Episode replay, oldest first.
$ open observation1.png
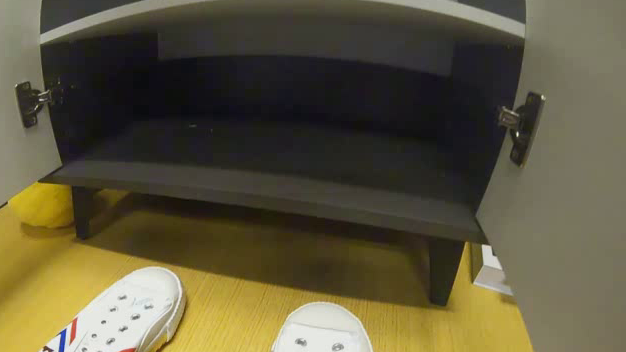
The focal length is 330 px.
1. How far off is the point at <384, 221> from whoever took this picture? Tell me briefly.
Maybe 24.7 cm.
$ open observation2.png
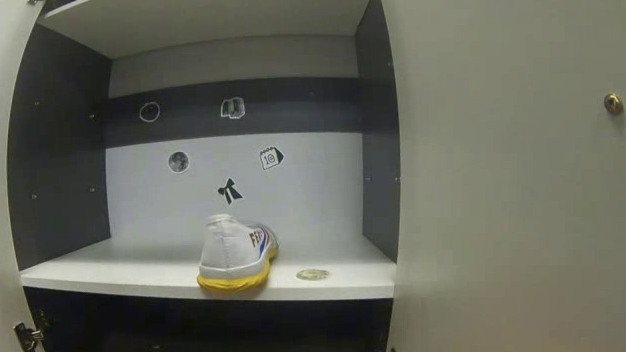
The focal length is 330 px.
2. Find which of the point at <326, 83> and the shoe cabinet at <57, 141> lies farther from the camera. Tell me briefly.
The point at <326, 83>, by depth.
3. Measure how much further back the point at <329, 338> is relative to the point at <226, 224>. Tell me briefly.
Something like 21.3 cm.
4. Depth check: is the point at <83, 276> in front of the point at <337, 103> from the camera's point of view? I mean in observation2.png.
Yes.
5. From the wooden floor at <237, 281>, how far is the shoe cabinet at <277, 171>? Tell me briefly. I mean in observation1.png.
Roughly 13.5 cm in a straight line.
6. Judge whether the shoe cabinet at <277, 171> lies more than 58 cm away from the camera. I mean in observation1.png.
No.
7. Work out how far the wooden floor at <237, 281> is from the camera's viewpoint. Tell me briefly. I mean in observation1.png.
Close to 30.5 cm.
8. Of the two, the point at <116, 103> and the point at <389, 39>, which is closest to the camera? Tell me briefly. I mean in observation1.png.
The point at <116, 103> is nearer the lens.
